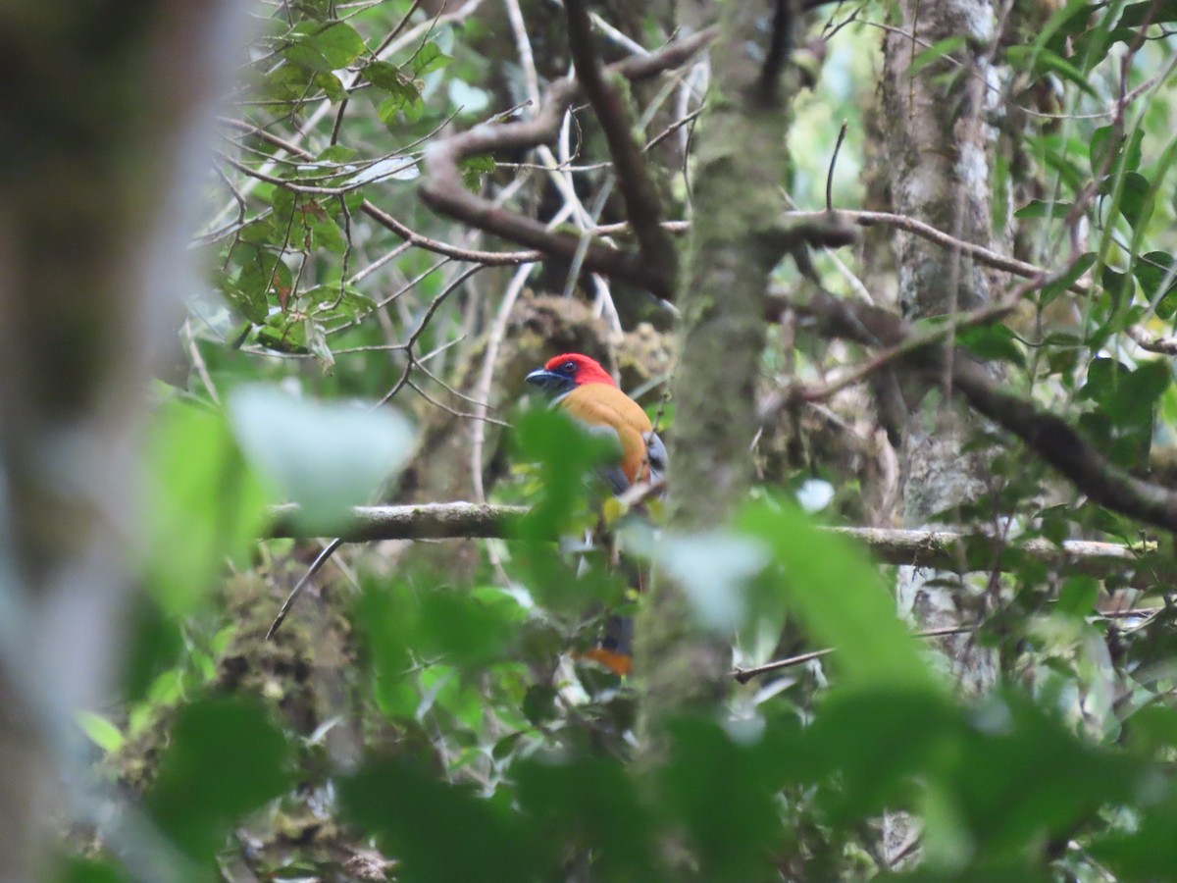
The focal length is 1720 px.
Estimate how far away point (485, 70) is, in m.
1.53
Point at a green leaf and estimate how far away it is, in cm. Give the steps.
Pixel: (192, 507)
Edges: (189, 611), (199, 408)
Size in the image = √((199 - 189)² + (611 - 408)²) = 203 px
Actual size ≈ 7.2 cm
Depth = focal length × actual size / size in the image = 1720 × 7.2 / 203 = 61.0 cm
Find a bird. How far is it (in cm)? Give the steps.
Pixel: (629, 469)
Edges: (590, 358), (631, 669)
Size in the image = √((631 - 590)² + (669 - 358)²) = 314 px
Actual size ≈ 25.7 cm
Depth = focal length × actual size / size in the image = 1720 × 25.7 / 314 = 140.8 cm
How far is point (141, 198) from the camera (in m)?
0.58
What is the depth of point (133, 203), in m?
0.58
